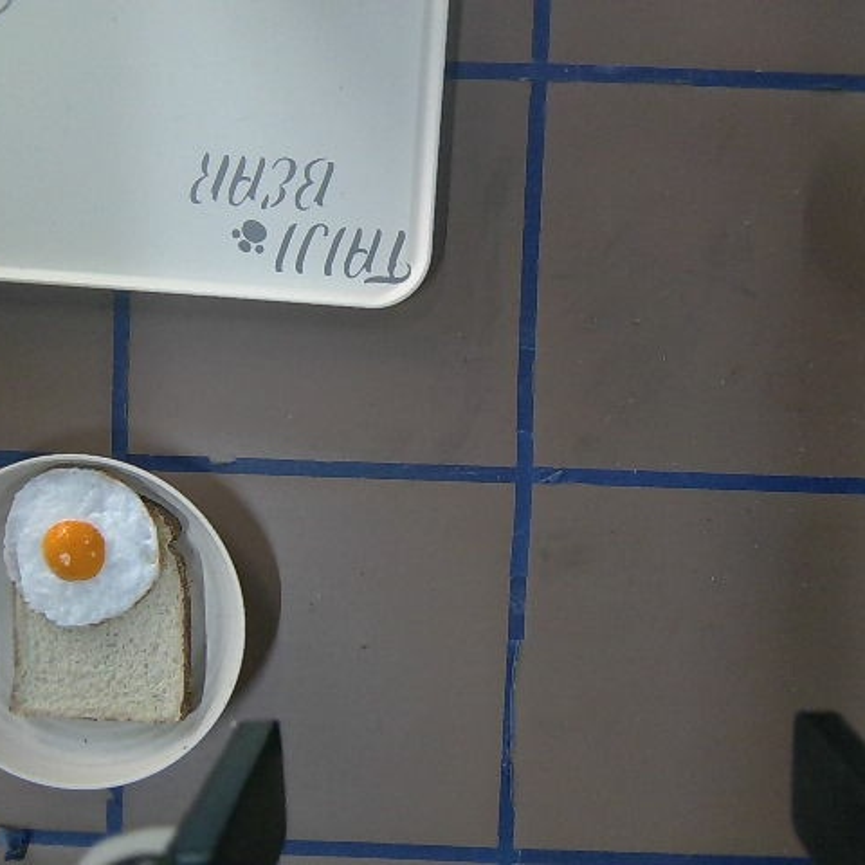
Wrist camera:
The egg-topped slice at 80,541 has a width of 0.091 metres.
